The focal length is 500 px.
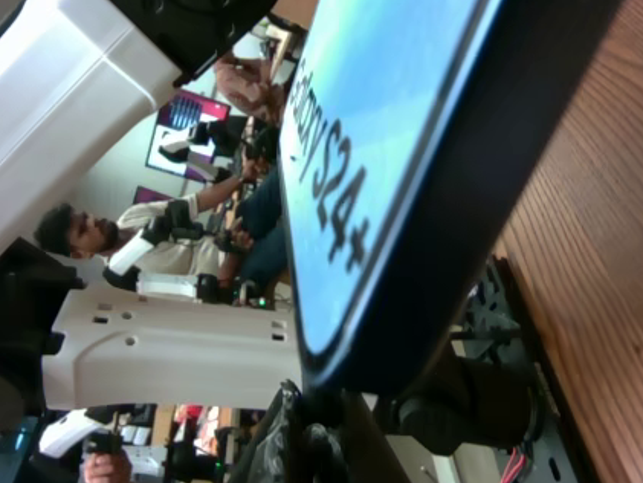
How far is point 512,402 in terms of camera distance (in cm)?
35.6

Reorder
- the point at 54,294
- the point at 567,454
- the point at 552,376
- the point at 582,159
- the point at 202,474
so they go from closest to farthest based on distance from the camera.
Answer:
1. the point at 54,294
2. the point at 567,454
3. the point at 552,376
4. the point at 582,159
5. the point at 202,474

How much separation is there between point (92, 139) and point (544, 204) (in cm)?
40.6

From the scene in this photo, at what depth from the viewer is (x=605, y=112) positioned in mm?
429

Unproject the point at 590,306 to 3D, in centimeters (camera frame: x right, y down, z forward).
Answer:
(21.4, 5.2, 38.8)

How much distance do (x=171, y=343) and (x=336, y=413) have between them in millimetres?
232

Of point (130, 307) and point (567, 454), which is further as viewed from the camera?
point (567, 454)

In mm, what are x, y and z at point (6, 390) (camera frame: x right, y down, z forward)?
(-164, 78, 263)

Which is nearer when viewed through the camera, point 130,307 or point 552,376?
point 130,307

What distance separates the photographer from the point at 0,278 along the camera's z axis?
0.26 m

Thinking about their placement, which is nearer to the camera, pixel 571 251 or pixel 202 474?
pixel 571 251

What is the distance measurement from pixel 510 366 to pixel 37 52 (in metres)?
0.39

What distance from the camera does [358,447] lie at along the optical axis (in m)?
0.07

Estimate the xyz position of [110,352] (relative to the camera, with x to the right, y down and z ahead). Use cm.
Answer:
(-11.7, 6.2, 28.0)

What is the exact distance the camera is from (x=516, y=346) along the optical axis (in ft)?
1.36

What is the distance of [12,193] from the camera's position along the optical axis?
8.58 inches

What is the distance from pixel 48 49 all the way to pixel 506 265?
0.43m

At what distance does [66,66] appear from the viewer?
191mm

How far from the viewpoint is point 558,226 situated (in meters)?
0.44

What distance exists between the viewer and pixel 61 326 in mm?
280

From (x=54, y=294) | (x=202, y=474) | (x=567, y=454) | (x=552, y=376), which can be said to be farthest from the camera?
(x=202, y=474)

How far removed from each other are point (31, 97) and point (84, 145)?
26 mm

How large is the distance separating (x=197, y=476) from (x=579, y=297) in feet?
4.09
